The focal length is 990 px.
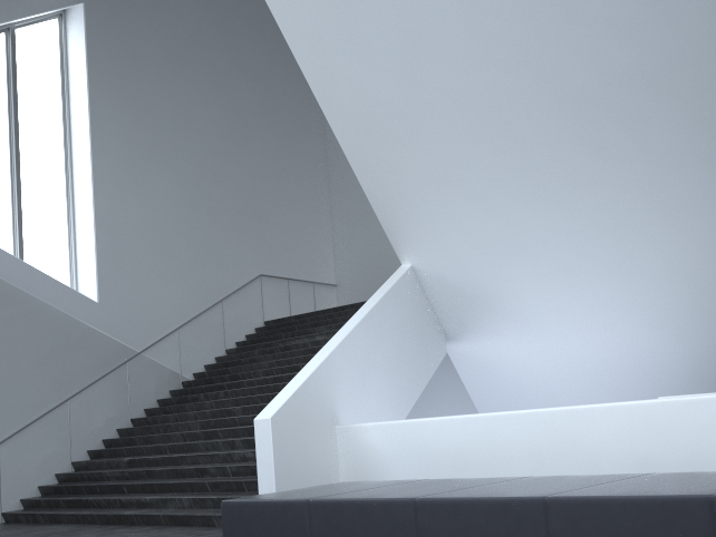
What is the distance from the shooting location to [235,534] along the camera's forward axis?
8485 mm

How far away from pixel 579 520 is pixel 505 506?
57 cm

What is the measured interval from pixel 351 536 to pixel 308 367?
18.5 ft

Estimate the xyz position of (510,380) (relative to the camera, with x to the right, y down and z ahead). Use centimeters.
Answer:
(289, 213, 1861)

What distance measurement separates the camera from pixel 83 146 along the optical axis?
19.3 m

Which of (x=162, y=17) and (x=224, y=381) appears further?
(x=162, y=17)

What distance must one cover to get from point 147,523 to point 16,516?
374 cm

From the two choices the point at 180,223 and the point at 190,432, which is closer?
the point at 190,432

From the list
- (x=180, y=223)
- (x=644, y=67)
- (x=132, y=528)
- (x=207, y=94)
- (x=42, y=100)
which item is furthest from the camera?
(x=207, y=94)

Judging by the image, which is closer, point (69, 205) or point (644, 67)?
point (644, 67)

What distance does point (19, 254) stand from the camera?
18000mm

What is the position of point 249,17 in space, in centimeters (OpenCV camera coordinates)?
(-264, -615, 2453)

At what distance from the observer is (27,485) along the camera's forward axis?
1677 cm

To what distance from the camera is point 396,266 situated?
24684mm

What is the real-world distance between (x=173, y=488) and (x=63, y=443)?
425cm

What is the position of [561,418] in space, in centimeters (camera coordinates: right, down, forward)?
(222, 164, 1064)

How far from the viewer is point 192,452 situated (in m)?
15.7

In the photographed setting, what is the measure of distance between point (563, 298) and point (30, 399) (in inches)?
358

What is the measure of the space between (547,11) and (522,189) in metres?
3.33

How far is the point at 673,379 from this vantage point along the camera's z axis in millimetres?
15289

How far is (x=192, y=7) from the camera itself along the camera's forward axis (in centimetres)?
2260

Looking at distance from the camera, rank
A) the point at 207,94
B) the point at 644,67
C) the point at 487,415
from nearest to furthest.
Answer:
the point at 644,67, the point at 487,415, the point at 207,94

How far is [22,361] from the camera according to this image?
672 inches
